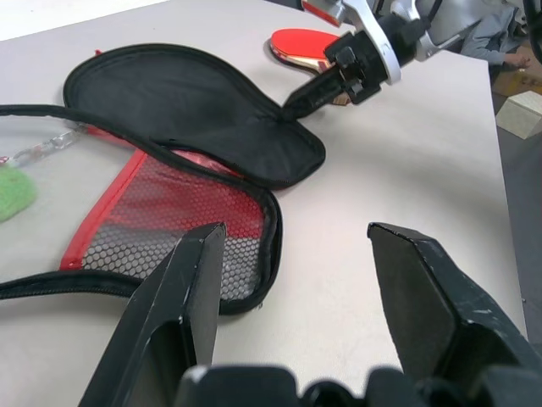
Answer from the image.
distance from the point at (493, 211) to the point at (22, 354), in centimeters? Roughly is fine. 37
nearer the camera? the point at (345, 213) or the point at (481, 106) point at (345, 213)
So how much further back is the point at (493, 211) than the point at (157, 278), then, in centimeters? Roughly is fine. 24
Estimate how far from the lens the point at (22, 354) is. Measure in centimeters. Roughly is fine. 16
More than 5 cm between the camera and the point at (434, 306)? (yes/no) Yes
